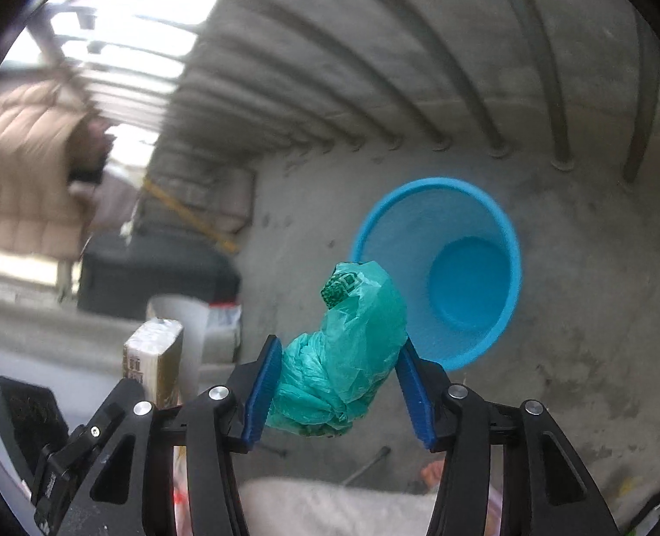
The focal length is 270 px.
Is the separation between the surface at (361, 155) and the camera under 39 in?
Yes.
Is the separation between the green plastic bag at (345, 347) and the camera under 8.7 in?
Yes.
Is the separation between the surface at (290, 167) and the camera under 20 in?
No.
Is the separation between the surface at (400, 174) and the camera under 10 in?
No.
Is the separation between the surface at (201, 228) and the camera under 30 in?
No.
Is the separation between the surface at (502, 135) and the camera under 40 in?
Yes.
